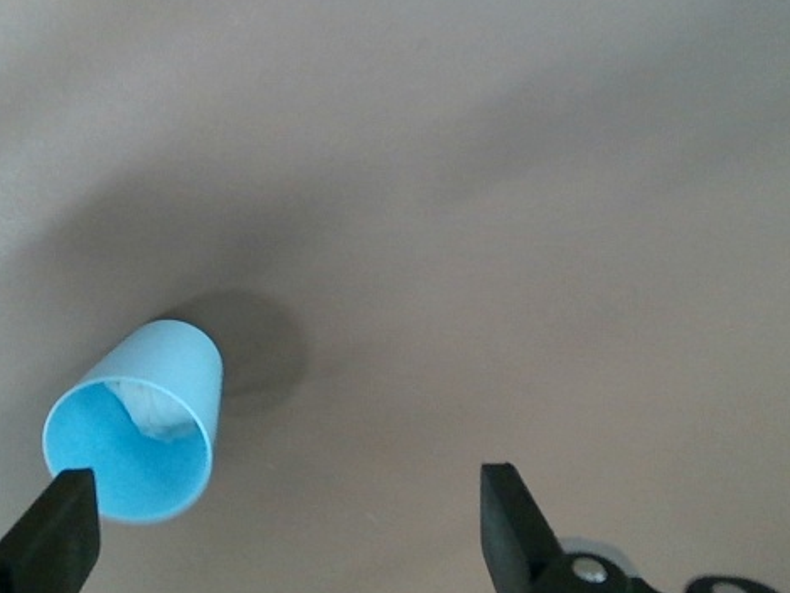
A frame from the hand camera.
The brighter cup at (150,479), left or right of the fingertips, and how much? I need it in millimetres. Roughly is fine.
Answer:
75 to the left
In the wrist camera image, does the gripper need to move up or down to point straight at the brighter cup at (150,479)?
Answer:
down
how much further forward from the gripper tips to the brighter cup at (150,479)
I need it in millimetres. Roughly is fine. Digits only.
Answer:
136
